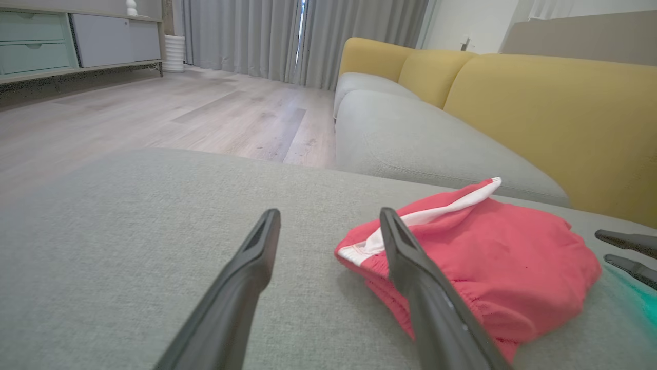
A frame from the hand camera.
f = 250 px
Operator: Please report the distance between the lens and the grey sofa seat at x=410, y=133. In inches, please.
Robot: 27.8
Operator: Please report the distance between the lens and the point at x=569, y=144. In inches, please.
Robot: 27.1
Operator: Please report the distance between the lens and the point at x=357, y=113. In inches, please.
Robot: 39.0
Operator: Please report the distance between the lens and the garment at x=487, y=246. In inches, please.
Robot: 8.6
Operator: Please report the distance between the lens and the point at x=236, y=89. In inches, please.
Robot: 96.6
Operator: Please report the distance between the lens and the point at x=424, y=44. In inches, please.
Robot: 109.7
